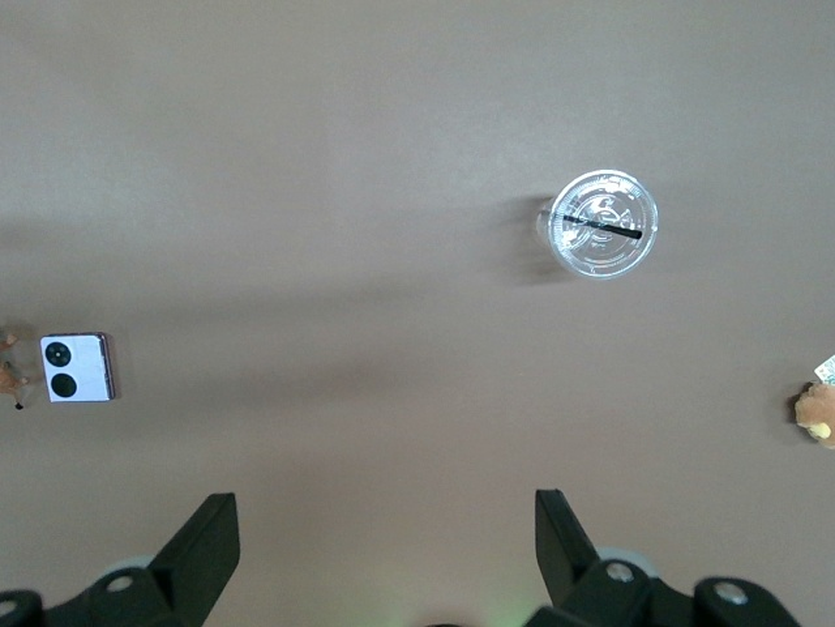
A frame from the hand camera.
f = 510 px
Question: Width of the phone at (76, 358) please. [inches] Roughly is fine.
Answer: 3

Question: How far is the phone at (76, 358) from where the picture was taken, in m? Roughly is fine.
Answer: 0.61

